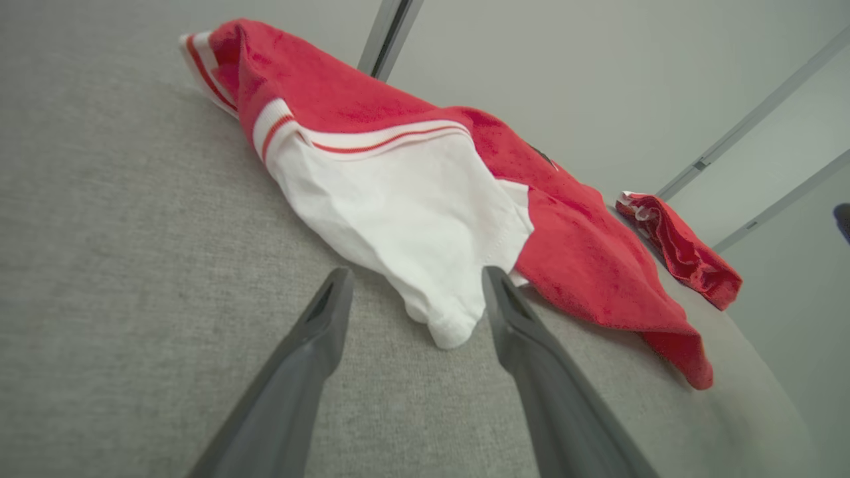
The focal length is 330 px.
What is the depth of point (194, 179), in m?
0.137
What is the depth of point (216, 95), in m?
0.166
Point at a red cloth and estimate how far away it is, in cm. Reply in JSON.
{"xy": [698, 266], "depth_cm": 39.5}
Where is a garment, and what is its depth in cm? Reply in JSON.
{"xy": [594, 287], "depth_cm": 20.5}
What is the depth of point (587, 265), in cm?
20.6
